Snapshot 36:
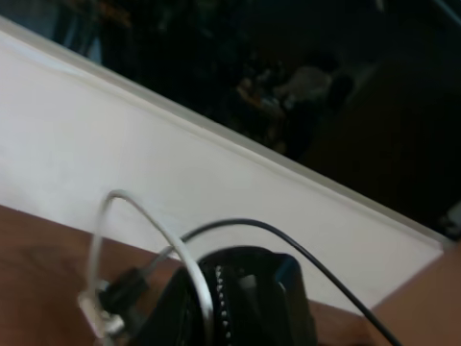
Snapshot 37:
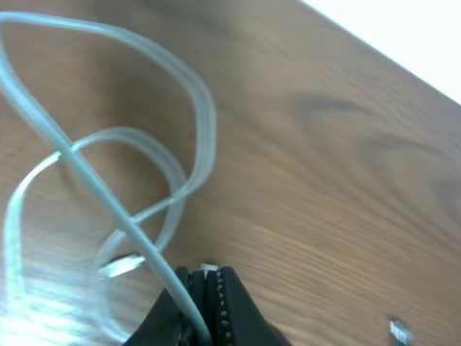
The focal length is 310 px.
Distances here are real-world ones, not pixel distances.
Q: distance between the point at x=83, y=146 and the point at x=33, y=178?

0.040 m

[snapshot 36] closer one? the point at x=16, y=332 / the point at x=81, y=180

the point at x=16, y=332

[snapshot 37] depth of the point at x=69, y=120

0.212 m

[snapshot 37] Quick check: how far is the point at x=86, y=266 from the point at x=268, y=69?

0.216 m

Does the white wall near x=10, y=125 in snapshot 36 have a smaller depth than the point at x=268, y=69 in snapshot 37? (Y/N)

N

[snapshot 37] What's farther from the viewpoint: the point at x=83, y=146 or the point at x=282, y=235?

the point at x=282, y=235

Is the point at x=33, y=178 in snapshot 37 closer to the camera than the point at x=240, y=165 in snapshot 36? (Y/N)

Y

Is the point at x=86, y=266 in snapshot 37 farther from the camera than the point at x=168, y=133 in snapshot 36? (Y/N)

N

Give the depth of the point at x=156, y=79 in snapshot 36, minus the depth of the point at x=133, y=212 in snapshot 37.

0.475 m

